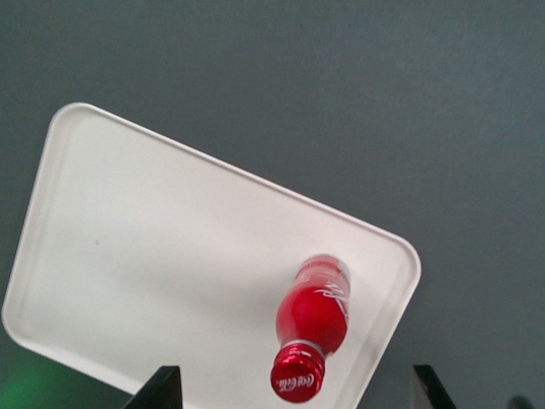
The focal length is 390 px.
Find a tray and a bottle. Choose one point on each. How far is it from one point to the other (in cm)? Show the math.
Tray: at (150, 268), depth ≈ 36.9 cm
Bottle: at (314, 324), depth ≈ 20.7 cm
Offset in the image plane ≈ 15.7 cm
Depth offset = 36.9 − 20.7 = 16.2 cm
Total distance = √(offset in the image plane² + depth offset²) = √(15.7² + 16.2²) = 22.6 cm
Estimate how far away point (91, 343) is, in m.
0.384
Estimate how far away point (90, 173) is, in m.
0.358
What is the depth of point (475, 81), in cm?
32.5
